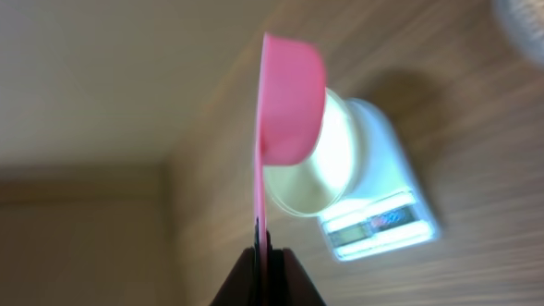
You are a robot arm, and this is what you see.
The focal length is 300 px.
- From where this photo was taken, how far away is the spot at (525, 219)?
- about 291 millimeters
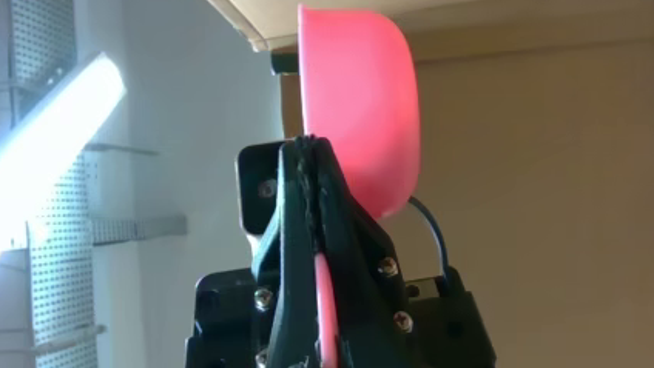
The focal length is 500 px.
- From where this photo was taken, how far away is the spot at (34, 334)?
- about 2178 millimeters
